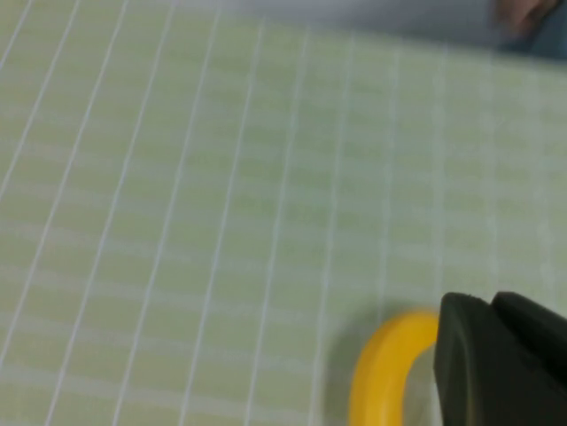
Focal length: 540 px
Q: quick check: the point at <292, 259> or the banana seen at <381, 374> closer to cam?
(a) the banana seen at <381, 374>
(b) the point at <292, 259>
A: (a) the banana seen at <381, 374>
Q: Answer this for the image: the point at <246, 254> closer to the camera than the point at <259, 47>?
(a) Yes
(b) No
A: (a) Yes
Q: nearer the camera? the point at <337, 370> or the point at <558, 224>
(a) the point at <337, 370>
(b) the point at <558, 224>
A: (a) the point at <337, 370>
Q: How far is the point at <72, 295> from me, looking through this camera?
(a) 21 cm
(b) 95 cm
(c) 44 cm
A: (c) 44 cm
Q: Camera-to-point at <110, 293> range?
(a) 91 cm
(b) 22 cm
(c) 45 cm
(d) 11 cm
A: (c) 45 cm
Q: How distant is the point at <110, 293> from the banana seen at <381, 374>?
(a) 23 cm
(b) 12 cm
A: (a) 23 cm
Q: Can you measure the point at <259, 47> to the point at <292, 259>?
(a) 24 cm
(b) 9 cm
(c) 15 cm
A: (a) 24 cm
